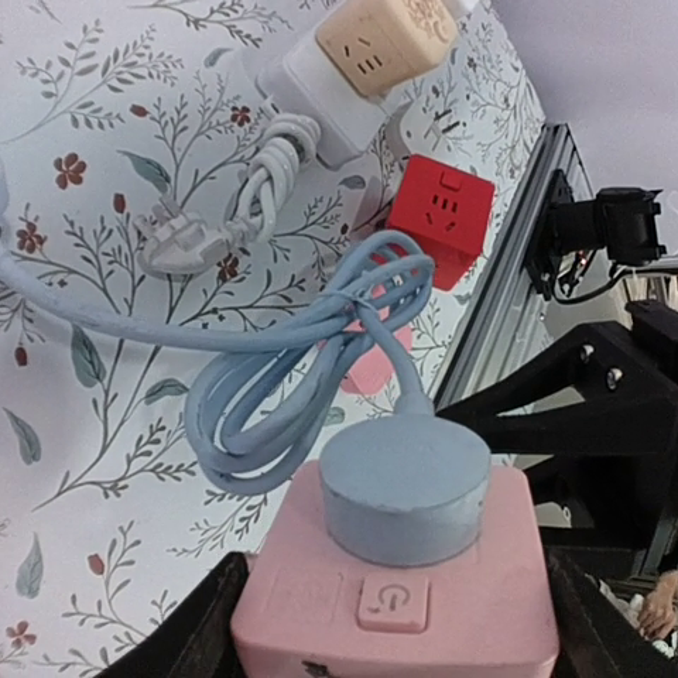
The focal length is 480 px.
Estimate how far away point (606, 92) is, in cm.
59.7
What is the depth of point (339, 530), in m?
0.086
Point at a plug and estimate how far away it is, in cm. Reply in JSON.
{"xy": [444, 204], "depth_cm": 28.8}
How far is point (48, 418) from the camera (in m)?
0.168
